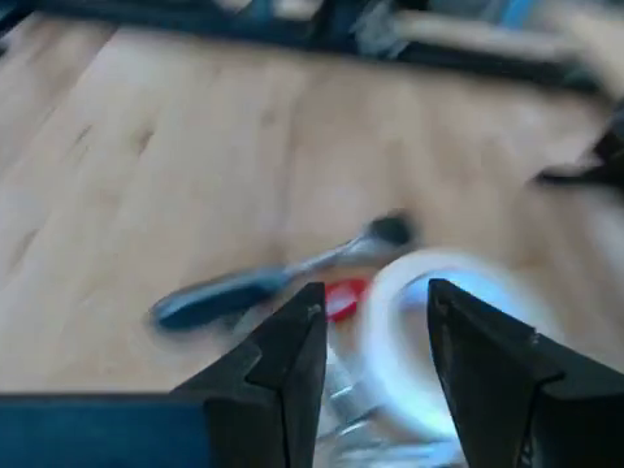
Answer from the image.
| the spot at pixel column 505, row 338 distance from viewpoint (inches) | 3 |
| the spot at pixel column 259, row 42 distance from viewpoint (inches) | 20 |
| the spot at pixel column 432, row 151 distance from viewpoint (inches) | 17 |
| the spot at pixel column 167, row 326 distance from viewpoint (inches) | 10 |
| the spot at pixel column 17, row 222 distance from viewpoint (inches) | 12 |
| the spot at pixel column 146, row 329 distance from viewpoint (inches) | 10 |
